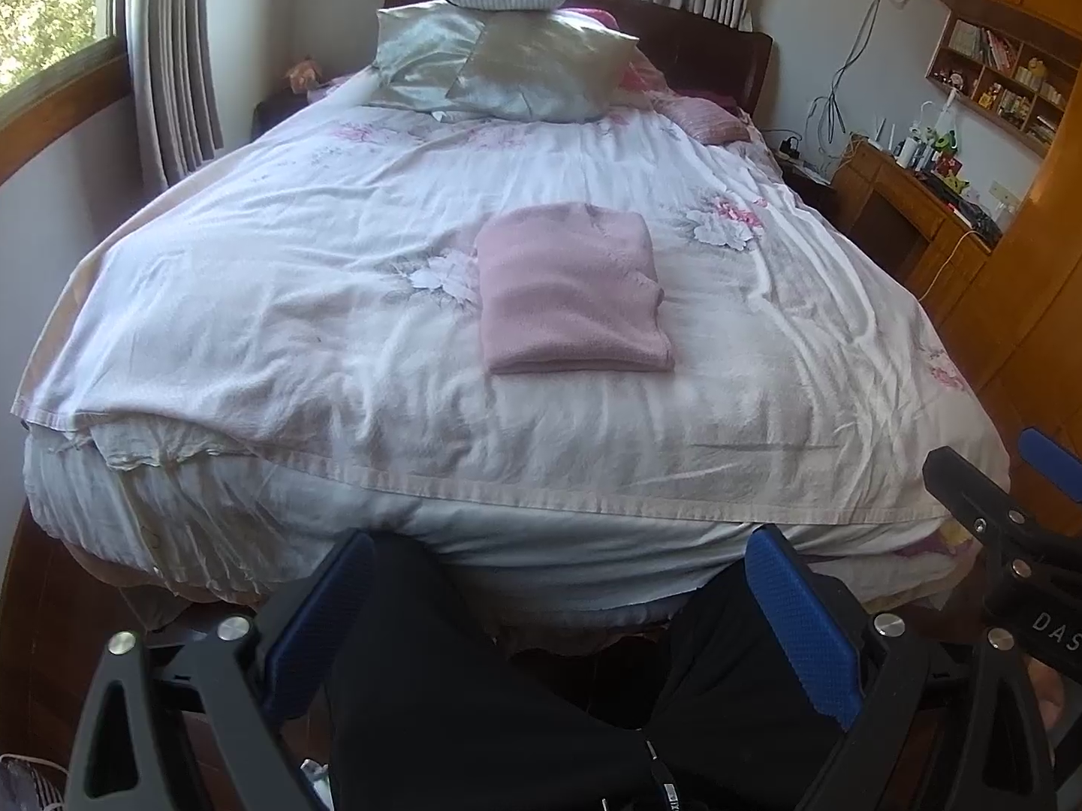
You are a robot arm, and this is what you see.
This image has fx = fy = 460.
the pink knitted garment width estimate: 22 cm.
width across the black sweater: Not found.
